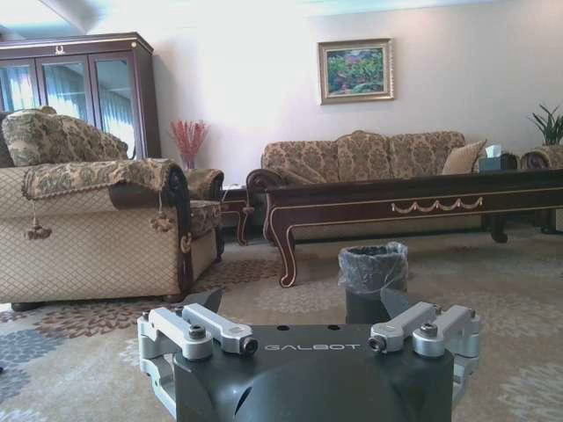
Input: I'd like the distance from the camera to point column 54, row 78. Give it in feet.
Output: 10.8ft.
Input: Quick one: depth of point column 487, row 176 (feet)?
Output: 5.4ft.
Input: the camera and point column 186, row 213 less than 3ft apart? Yes or no?
Output: No.
Input: Quick one: depth of point column 181, row 22 (feet)?
Output: 11.8ft.
Input: Give me the range from the camera to point column 136, row 156. Give it in feet.
Output: 11.0ft.
